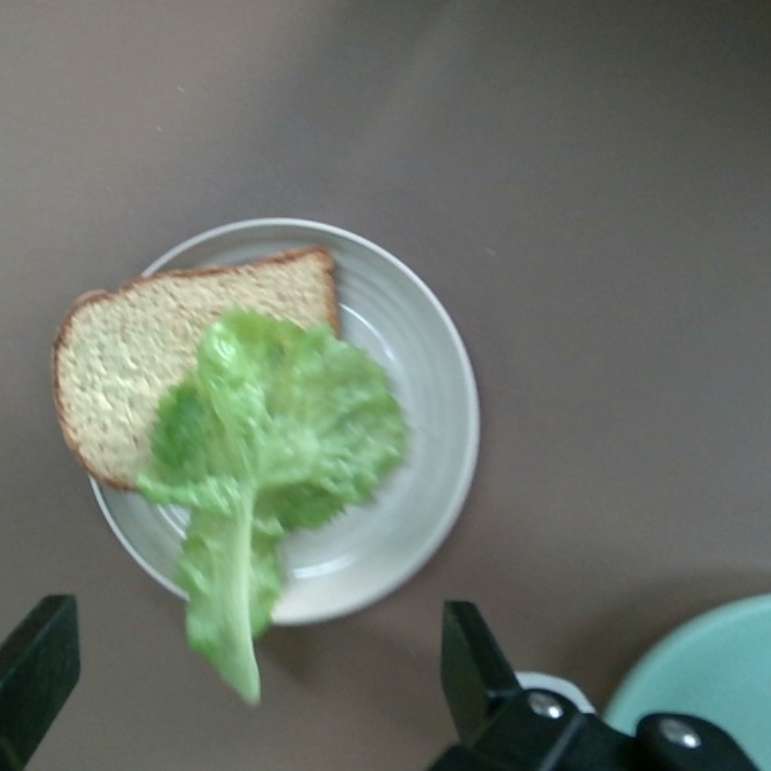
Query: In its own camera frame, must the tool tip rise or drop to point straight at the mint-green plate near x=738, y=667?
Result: Down.
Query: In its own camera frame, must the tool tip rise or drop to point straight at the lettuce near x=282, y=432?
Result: Up.
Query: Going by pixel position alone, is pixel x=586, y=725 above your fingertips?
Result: No.
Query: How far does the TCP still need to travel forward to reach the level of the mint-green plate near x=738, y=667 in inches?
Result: 4.3 inches.
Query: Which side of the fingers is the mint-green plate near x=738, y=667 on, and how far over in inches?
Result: Right by 8.3 inches.
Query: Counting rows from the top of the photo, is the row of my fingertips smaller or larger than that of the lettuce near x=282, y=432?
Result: Larger.
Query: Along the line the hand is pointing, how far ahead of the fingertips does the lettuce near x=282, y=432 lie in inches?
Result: 5.1 inches.
